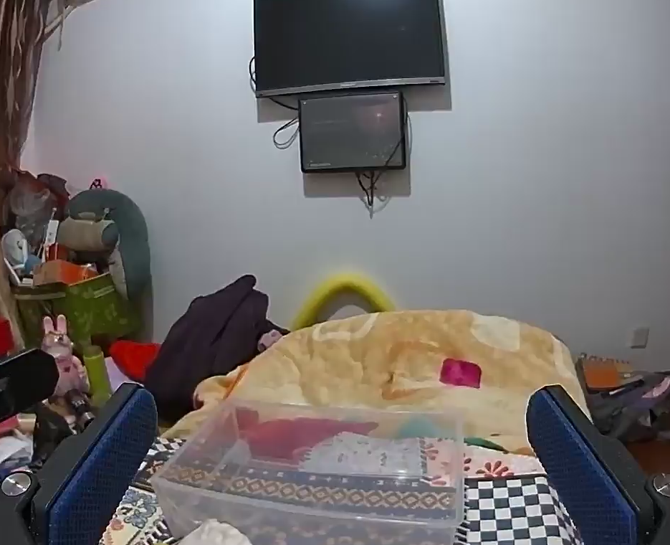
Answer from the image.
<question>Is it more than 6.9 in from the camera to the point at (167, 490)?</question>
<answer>Yes</answer>
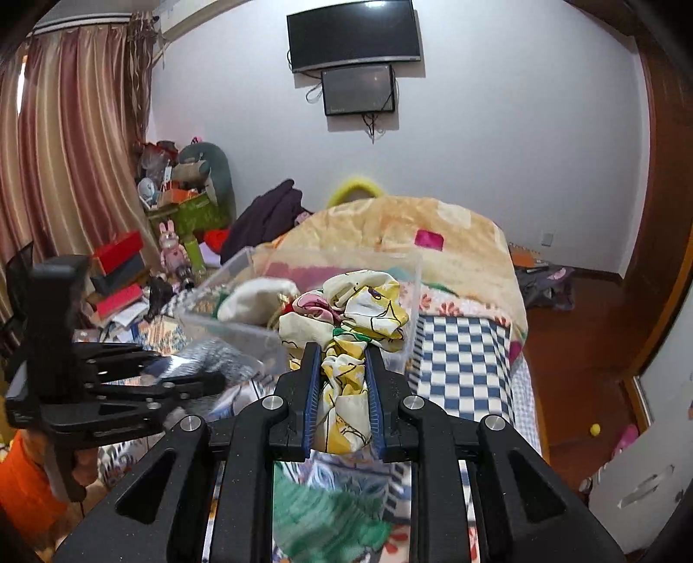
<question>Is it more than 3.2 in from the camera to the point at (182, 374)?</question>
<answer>Yes</answer>
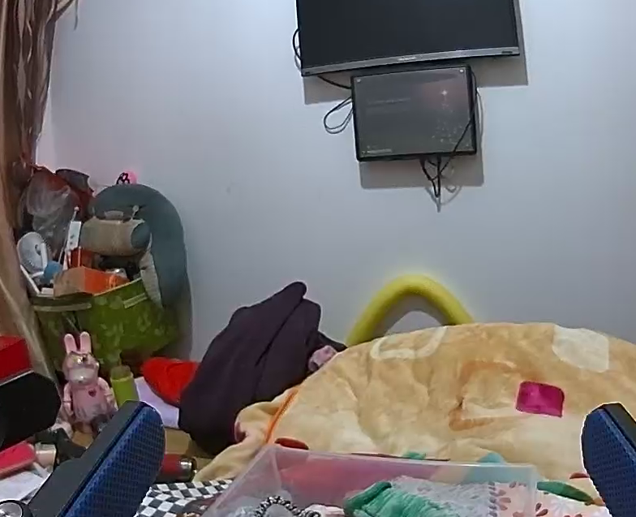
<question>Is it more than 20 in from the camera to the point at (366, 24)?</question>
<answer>Yes</answer>
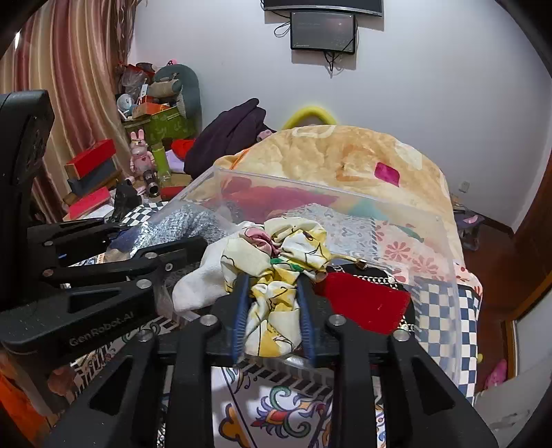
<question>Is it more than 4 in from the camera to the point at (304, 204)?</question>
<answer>Yes</answer>
